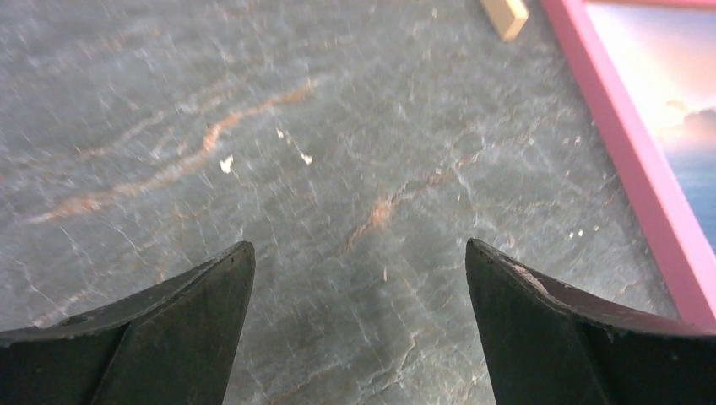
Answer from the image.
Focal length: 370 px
Question: Depth of the spot at <683, 180> from the viewer? A rough figure will do. Say it as you would aloud.
Answer: Two hundred seventy-one millimetres

Question: I'd like the distance from the camera to the spot at <312, 155>. A rough figure will do. Say it as you would aloud.
Answer: Two hundred twenty-nine millimetres

Question: What distance is the spot at <136, 137> from the camera at? A rough figure will do. Say it as you would aloud.
Answer: Two hundred fifteen millimetres

Question: Report the point-to-point distance between the spot at <362, 192> and the spot at <73, 110>. A rough figure will do. Say it as you would aloud.
Answer: One hundred eighty millimetres

Question: Taking 120 millimetres as the threshold, is the spot at <232, 112> beyond it from the camera?
Answer: Yes

Question: Where along the depth axis is the spot at <362, 192>, counting from the camera? A rough figure will do. Say it as you would aloud.
Answer: Two hundred twenty-five millimetres

